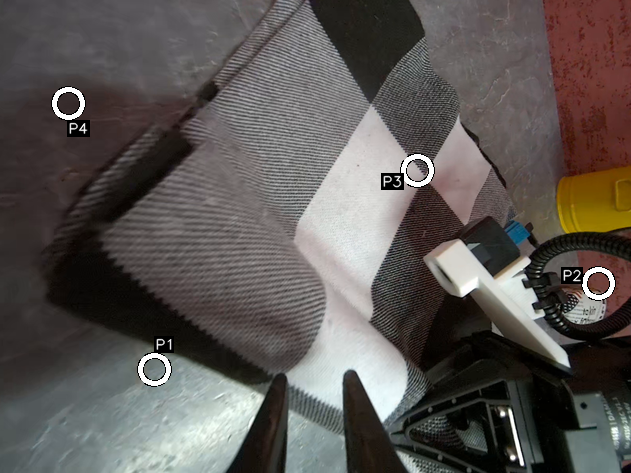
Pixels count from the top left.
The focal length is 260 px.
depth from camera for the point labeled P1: 13.1cm
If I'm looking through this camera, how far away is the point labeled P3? 23.4cm
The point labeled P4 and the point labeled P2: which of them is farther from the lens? The point labeled P2
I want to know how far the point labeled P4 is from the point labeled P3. 23.1cm
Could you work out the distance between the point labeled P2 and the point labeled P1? 72.6cm
